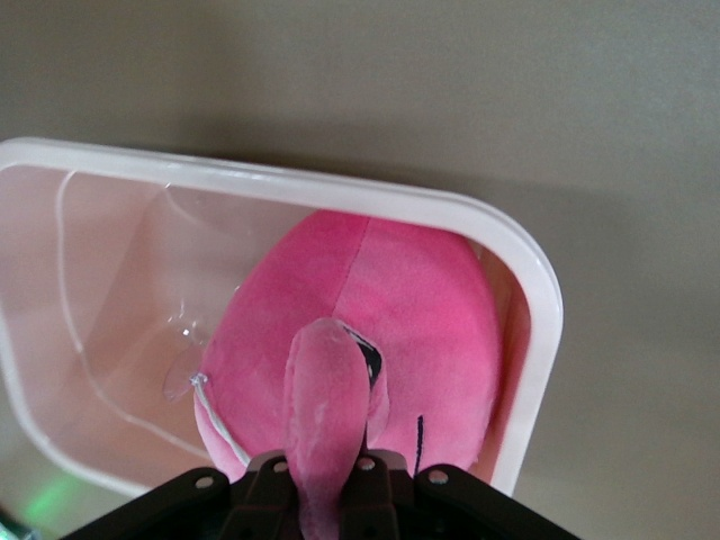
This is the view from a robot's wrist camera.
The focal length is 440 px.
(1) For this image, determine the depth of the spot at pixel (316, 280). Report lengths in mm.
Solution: It's 190 mm away.
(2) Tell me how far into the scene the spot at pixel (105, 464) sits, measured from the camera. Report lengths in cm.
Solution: Close to 30.6 cm.
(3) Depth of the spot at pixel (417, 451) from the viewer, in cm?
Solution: I'd say 18.2 cm.
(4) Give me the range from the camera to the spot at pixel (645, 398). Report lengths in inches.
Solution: It's 13.1 in away.
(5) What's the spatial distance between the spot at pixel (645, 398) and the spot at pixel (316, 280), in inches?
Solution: Around 11.6 in, point to point.
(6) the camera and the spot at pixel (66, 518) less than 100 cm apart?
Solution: yep
